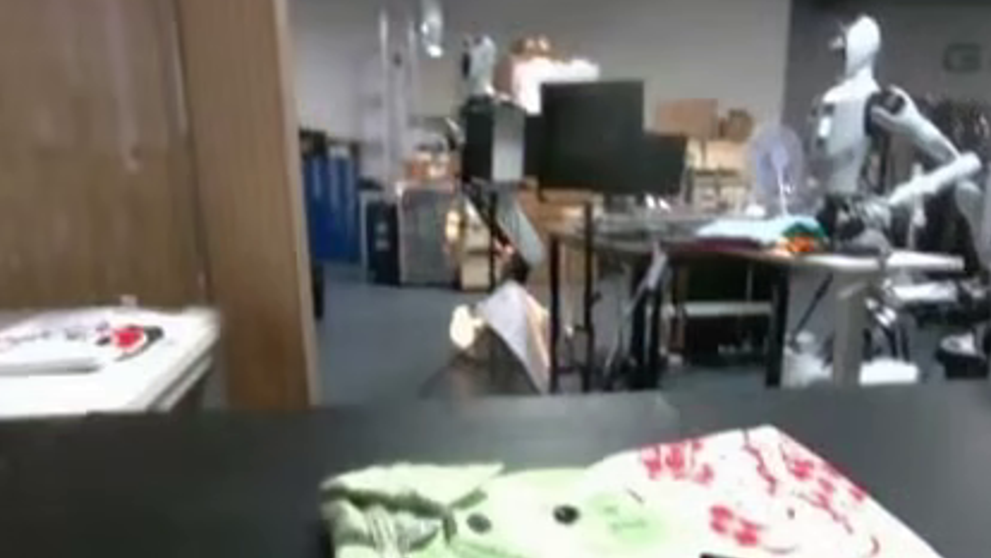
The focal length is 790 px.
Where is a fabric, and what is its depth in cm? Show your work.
Position in the image: (551, 554)
Opposite edges: (330, 526), (935, 553)
Size in pixels = √((935 − 330)² + (553 − 526)²) = 606 px
Real size ≈ 31.1 cm
Depth = focal length × real size ÷ size in pixels = 790 × 31.1 ÷ 606 = 40.5 cm
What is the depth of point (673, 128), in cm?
706.4
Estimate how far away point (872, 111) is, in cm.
272.6
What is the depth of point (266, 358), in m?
1.218
